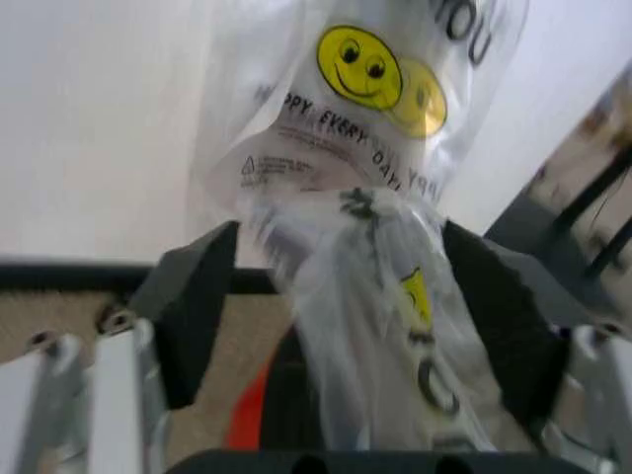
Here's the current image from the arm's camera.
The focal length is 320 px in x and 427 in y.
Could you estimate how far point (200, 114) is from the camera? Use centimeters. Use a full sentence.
Measured from the camera, point (200, 114) is 31.2 cm away.
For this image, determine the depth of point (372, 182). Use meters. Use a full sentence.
Point (372, 182) lies at roughly 0.401 m from the camera.
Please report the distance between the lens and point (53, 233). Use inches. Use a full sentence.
Measured from the camera, point (53, 233) is 15.6 in away.
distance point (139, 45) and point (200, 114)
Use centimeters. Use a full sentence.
Between point (139, 45) and point (200, 114), the distance is 7.4 cm.
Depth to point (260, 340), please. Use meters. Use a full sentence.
The distance between the lens and point (260, 340) is 0.560 m.
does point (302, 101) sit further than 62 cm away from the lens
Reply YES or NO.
NO
